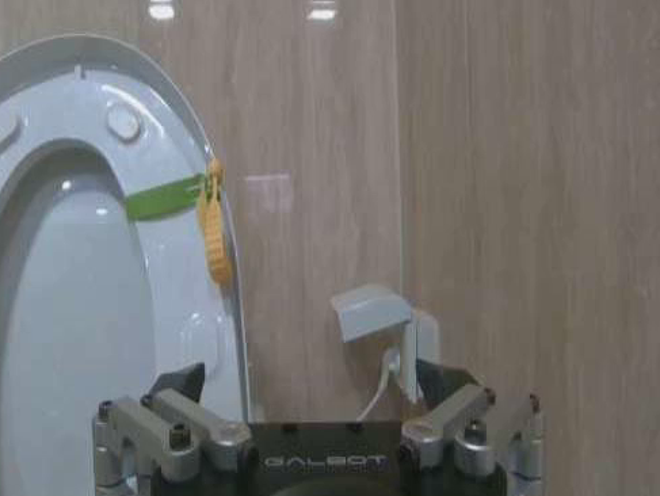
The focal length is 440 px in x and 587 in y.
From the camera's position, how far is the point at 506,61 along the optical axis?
1.716ft

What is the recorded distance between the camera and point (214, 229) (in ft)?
1.331

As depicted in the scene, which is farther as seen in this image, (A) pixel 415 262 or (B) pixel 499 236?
(A) pixel 415 262

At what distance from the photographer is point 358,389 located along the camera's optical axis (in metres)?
0.777

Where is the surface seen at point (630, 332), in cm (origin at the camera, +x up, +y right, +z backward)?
(-5.1, 24.1, -37.0)

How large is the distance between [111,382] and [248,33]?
51.3 centimetres

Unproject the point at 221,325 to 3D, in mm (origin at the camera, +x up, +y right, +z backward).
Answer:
(-56, -106, -418)

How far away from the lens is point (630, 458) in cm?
37.3

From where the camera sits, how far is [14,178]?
0.441 m

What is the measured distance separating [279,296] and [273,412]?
0.152 metres

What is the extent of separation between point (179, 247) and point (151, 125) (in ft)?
0.388

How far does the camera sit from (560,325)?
0.450 m

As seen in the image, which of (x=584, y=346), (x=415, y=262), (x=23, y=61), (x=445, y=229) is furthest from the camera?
(x=415, y=262)

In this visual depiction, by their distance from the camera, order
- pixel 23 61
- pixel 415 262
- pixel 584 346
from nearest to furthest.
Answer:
pixel 584 346
pixel 23 61
pixel 415 262

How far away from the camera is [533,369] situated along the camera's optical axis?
0.494m

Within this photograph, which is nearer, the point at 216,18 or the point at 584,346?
the point at 584,346

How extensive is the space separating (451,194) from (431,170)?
7.6 cm

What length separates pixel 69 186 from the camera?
1.572 ft

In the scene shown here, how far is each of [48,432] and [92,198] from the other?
19.7 cm

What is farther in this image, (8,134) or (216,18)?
(216,18)

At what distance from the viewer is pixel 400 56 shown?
0.819 meters

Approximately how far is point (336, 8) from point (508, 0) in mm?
365

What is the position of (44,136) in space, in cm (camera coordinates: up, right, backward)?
(9.2, -31.3, -45.2)
